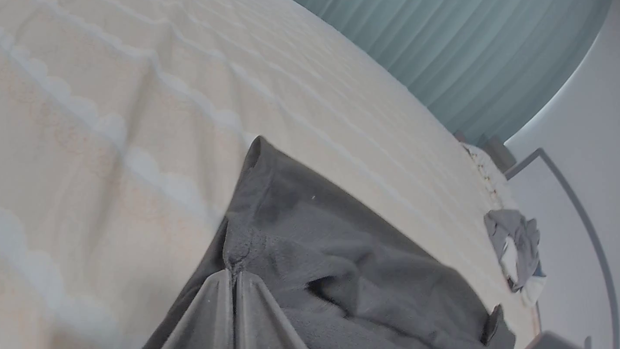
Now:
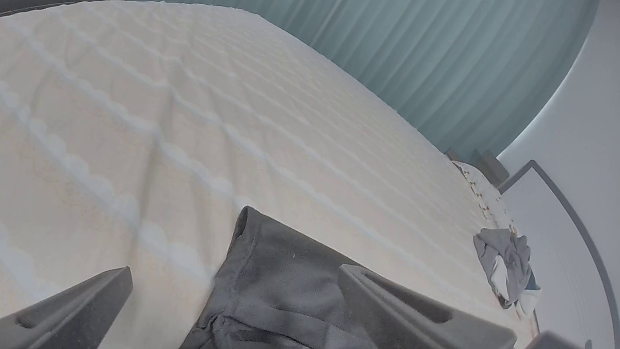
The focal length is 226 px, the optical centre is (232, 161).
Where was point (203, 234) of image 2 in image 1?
[204, 167]
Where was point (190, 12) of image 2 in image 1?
out of view
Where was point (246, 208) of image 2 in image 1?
[258, 139]
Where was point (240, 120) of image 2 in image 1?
[247, 62]
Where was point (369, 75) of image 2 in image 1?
[378, 50]
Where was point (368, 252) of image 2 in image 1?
[390, 209]
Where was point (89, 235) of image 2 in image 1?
[61, 158]
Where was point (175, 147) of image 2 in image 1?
[174, 77]
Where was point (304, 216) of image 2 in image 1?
[321, 162]
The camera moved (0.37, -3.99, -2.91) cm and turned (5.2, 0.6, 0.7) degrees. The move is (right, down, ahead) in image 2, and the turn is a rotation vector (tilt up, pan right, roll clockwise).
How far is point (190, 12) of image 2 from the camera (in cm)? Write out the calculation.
Match in image 1: out of view, so can't triangulate
Estimated depth: about 56.9 cm
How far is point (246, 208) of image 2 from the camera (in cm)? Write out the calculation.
Match in image 1: (258, 139)
Lens distortion: small
Without the rotation = (258, 139) rotated by (-5.2, -0.6, -0.7) degrees = (255, 159)
Disparity in y = 159 - 208 = -49 px
Pixels from centre = 159 - 161 = -2 px
Depth = (focal length * move down - pixels from centre * move ahead) / disparity = (226 * (-3.99) - (-2) * (-2.91)) / (-49) = (-901.74 - 5.82) / (-49) = -907.56 / (-49) = 18.5 cm
